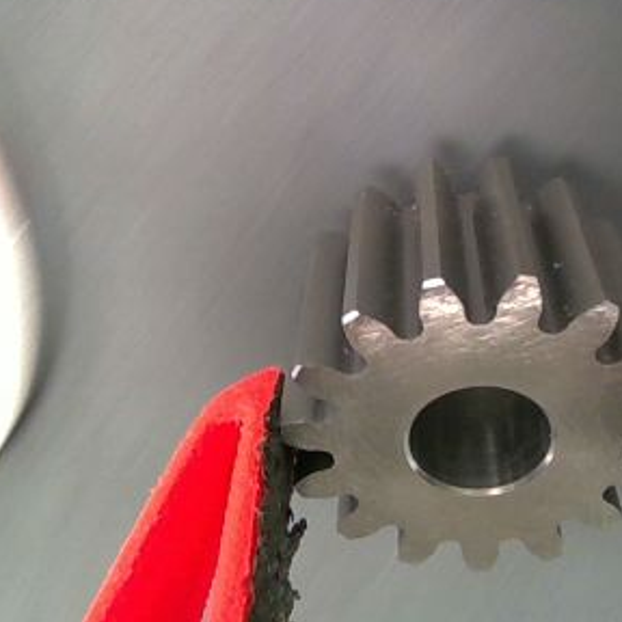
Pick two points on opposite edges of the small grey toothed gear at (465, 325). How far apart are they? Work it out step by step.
Actual span ≈ 4.3 cm
Opposite edges: (440, 169), (500, 540)
Span in pixels = sqrt((500 - 440)^2 + (540 - 169)^2) = 376 px
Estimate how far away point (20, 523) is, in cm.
15.2
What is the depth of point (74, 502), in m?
0.15
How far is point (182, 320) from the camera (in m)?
0.12
